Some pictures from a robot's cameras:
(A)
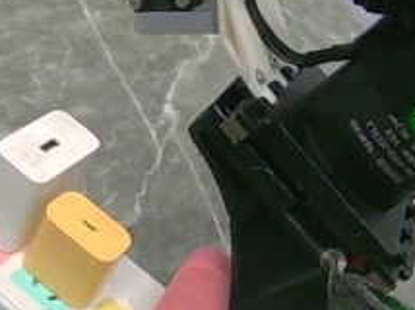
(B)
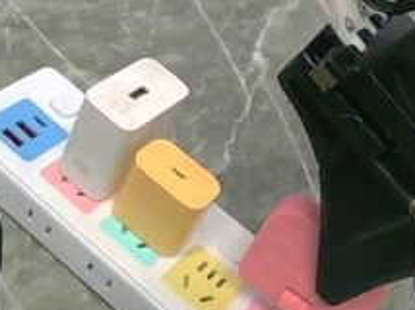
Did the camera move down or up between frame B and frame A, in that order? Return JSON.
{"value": "up"}

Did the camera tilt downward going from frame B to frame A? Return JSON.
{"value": "no"}

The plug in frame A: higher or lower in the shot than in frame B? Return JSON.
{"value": "lower"}

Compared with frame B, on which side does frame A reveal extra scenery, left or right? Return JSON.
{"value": "right"}

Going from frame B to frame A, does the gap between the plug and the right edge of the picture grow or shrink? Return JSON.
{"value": "grow"}

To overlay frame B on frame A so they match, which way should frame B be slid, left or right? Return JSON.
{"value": "left"}

